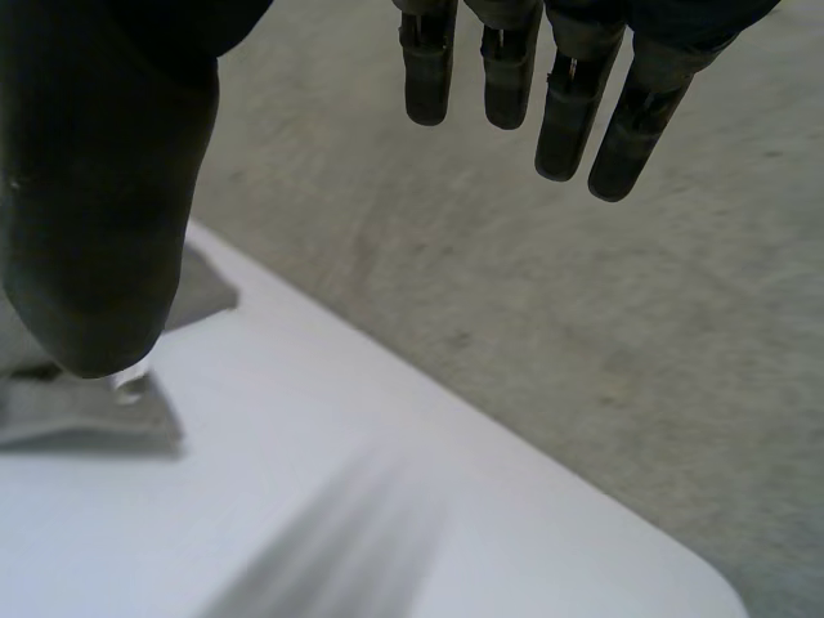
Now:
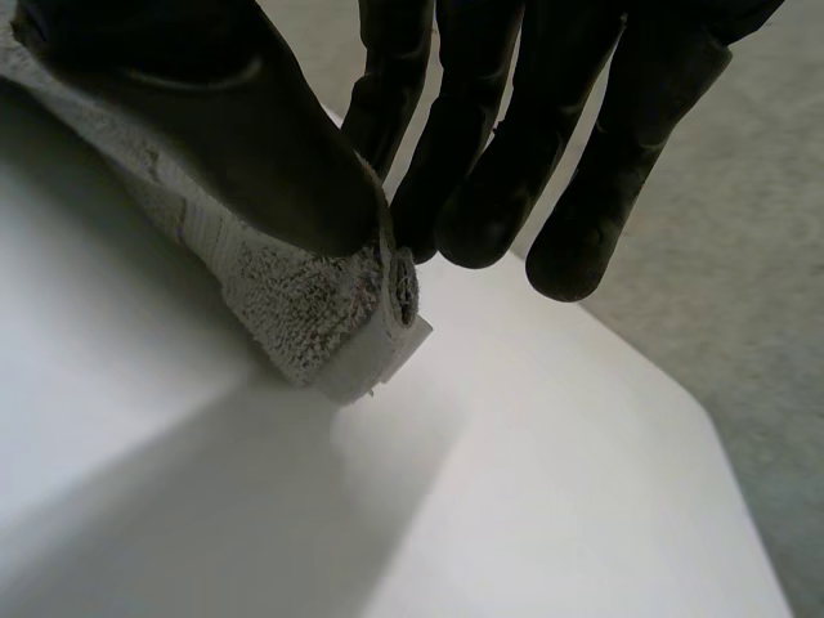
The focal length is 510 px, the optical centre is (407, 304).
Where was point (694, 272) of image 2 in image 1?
[694, 441]
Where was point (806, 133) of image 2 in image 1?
[778, 307]
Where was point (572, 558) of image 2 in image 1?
out of view
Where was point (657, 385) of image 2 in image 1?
[677, 574]
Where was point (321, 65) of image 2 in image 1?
[301, 257]
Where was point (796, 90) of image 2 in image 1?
[759, 269]
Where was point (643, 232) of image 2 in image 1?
[636, 404]
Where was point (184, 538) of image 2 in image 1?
out of view
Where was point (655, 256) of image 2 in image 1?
[652, 427]
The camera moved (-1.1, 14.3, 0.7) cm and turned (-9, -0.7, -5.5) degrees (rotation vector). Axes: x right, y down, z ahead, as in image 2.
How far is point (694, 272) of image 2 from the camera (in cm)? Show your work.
Same point in image 1: (694, 441)
Lens distortion: small
Corrected for the turn = (694, 441) rotated by (9, 0.7, 5.5) degrees = (682, 385)
Shift in y = 385 - 272 = 113 px
Pixels from centre = 385 - 304 = 81 px
Depth = (focal length × move down - pixels from centre × move ahead) / shift = (510 × 14.3 - 81 × 0.7) / 113 = (7293 - 56.7) / 113 = 7236.3 / 113 = 64.0 cm
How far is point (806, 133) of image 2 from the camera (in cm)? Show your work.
Same point in image 1: (778, 307)
Lens distortion: small
Corrected for the turn = (778, 307) rotated by (9, 0.7, 5.5) degrees = (792, 263)
Shift in y = 263 - 133 = 130 px
Pixels from centre = 263 - 304 = -41 px
Depth = (focal length × move down - pixels from centre × move ahead) / shift = (510 × 14.3 - (-41) × 0.7) / 130 = (7293 - (-28.7)) / 130 = 7321.7 / 130 = 56.3 cm
